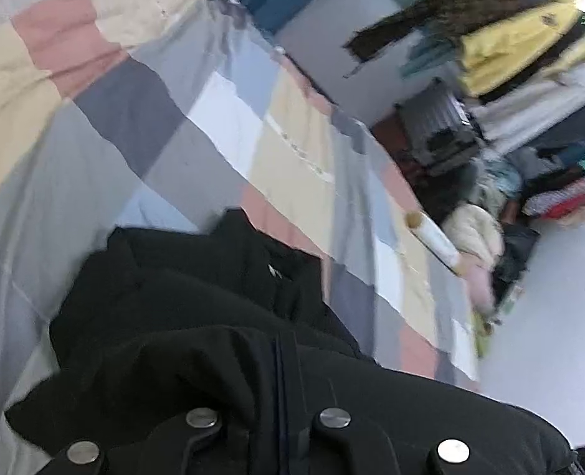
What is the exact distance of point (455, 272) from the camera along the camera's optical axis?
4.498ft

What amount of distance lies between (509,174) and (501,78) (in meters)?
1.085

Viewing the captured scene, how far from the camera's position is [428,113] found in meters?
2.178

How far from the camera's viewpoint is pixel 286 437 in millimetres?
75

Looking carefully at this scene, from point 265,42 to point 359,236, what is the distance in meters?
0.590

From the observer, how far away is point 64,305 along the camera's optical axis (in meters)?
0.300

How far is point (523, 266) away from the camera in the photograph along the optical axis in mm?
2079

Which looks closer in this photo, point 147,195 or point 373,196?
point 147,195

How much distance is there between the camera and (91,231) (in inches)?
14.97

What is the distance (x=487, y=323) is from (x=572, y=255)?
722 millimetres

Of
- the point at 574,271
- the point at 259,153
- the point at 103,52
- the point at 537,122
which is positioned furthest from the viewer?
the point at 574,271

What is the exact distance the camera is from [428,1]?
124.6 cm

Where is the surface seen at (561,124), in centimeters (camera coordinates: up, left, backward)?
(52.6, -126.4, -140.1)

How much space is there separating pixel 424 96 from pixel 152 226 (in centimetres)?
227.6

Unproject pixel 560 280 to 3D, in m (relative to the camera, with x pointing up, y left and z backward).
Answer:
(-0.256, -1.669, -1.936)

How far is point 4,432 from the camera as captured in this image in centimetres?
22.7

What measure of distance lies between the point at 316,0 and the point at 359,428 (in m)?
2.395

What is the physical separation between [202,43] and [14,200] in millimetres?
544

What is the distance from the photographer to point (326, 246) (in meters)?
0.769

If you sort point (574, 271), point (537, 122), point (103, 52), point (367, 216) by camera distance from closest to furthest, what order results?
point (103, 52)
point (367, 216)
point (537, 122)
point (574, 271)

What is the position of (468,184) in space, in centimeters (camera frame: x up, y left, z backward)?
(32.3, -107.9, -214.5)

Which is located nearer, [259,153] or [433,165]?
[259,153]

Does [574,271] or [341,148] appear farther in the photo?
[574,271]
